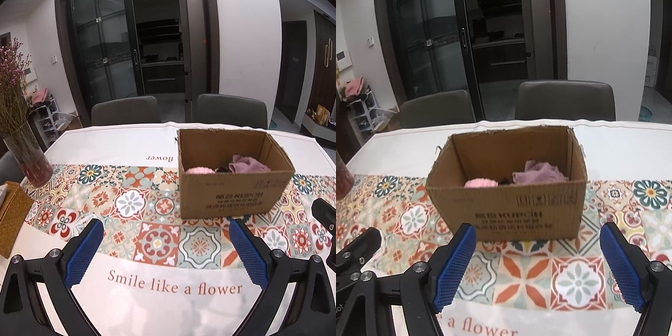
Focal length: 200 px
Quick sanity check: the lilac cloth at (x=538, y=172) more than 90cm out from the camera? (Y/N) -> N
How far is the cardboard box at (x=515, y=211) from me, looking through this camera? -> ~29.6cm
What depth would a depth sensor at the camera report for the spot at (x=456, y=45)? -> ~143.4cm
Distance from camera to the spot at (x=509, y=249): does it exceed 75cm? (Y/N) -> N
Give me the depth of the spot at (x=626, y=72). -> ~116.2cm
